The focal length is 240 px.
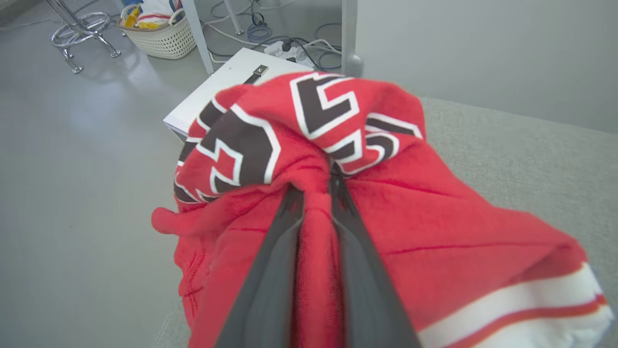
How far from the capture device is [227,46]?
103.0 centimetres

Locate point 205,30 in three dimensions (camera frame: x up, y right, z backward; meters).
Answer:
(0.661, -0.501, -1.130)

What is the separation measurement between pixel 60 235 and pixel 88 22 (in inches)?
42.29

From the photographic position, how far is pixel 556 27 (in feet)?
1.10

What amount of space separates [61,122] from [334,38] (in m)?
1.18

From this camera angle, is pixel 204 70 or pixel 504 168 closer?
pixel 504 168

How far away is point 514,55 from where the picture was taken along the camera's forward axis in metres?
0.39

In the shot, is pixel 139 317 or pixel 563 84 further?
pixel 139 317

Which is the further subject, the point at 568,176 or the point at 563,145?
the point at 563,145

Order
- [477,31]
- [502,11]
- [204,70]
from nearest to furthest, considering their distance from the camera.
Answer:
[502,11] < [477,31] < [204,70]

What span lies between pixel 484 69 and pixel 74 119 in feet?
4.47

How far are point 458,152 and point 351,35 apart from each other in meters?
0.37

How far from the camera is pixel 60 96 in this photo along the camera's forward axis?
1.01 meters

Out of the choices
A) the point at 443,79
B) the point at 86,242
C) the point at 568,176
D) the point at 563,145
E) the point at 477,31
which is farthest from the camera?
the point at 86,242

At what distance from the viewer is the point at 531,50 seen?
375 mm

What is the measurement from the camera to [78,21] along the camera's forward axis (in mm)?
1002

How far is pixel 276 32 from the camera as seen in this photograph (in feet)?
3.50

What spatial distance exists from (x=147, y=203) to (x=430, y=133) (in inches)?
29.32

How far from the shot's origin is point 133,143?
80.3 centimetres

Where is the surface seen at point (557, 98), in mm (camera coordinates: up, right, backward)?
(126, 464, -416)

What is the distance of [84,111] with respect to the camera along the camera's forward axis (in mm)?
926

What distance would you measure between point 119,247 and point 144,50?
865 millimetres

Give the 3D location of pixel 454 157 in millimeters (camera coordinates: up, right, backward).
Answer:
(9, 147, -235)
